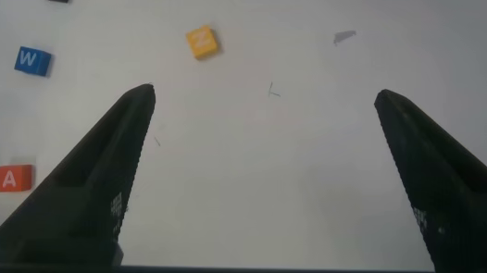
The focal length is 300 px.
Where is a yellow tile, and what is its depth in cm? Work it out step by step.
Position in the image: (201, 38)
Endpoints: (197, 30), (208, 56)
Span in the image = √((208 - 197)² + (56 - 30)²) = 28 px
Real span ≈ 3.3 cm
Distance = focal length × real span / span in the image = 300 × 3.3 / 28 = 35.4 cm
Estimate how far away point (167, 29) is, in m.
0.36
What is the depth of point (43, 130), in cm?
35.7
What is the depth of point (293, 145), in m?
0.34
